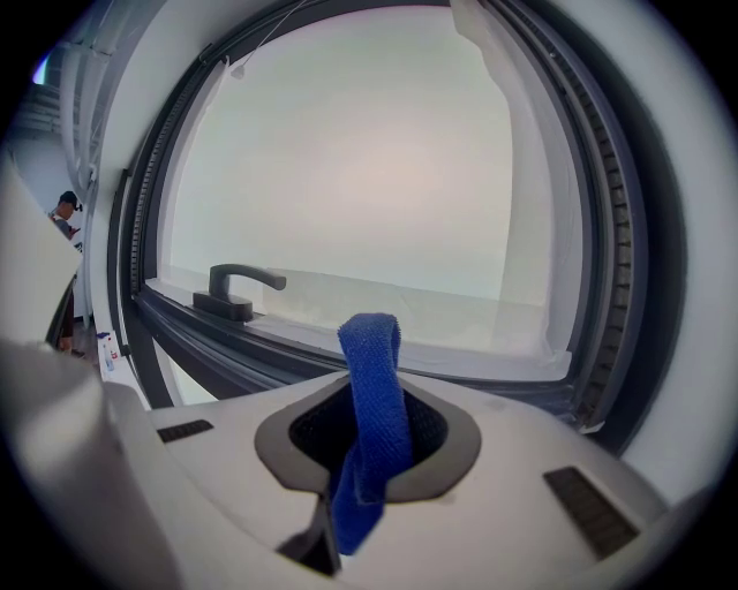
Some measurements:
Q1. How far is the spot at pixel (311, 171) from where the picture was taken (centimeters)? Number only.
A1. 16.8

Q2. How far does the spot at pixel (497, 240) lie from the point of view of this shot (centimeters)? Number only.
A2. 13.4

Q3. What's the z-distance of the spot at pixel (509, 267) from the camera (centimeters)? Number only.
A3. 13.4

